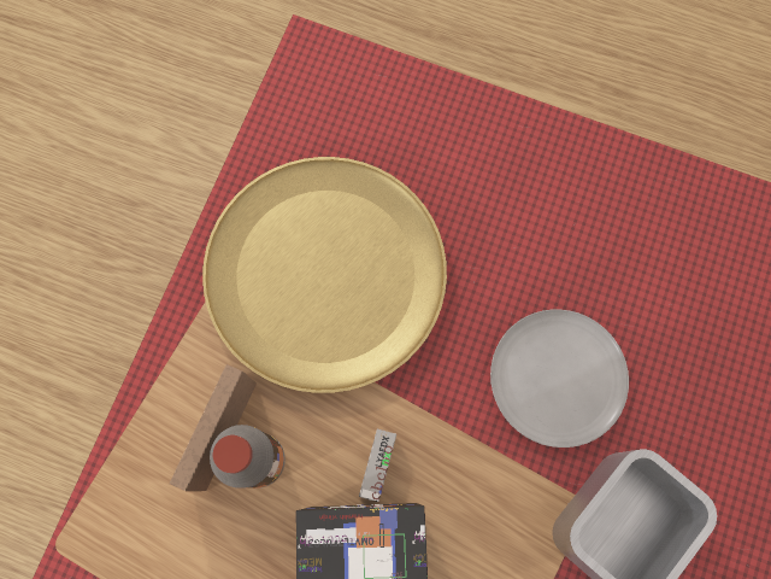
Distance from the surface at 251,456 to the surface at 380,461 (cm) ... 15.3
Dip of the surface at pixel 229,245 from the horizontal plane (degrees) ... 21
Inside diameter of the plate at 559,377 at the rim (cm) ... 13.5
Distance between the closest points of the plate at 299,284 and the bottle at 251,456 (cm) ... 4.7
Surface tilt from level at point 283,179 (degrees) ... 27
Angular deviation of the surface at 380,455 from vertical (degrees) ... 90
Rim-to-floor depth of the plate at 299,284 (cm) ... 1.5
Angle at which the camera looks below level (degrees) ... 76
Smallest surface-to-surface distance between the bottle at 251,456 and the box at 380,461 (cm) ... 7.8
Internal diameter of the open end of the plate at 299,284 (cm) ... 24.1
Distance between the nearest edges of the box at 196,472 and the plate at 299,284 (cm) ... 0.7
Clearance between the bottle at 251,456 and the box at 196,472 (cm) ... 0.7
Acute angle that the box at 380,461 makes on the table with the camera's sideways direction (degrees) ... 75
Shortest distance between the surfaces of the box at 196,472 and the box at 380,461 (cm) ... 12.9
